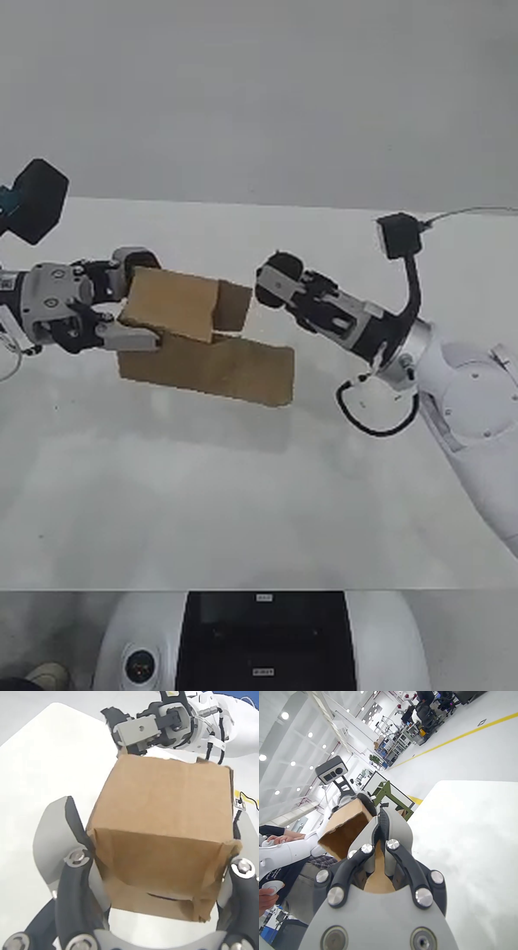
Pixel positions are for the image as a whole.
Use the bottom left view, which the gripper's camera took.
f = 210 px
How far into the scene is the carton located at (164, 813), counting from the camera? Roughly 10.0 centimeters
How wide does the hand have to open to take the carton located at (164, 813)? Roughly 7.2 centimeters
